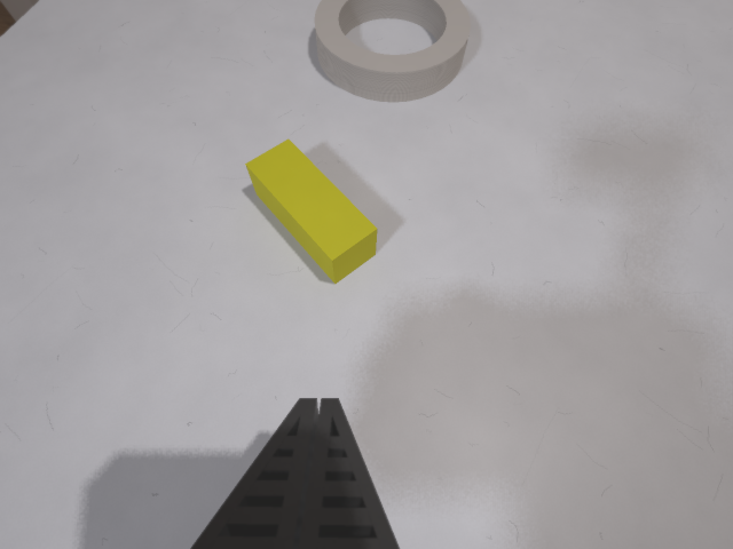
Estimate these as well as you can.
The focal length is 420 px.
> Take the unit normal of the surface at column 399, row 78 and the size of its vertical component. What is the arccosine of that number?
~89°
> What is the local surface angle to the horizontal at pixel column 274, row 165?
~0°
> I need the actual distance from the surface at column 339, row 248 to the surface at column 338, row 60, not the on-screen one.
~148 millimetres
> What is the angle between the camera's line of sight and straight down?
~26°
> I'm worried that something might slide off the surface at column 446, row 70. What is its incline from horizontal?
~90°
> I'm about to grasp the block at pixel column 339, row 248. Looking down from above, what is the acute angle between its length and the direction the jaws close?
~50°
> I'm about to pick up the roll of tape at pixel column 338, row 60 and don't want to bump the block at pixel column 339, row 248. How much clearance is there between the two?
~77 millimetres
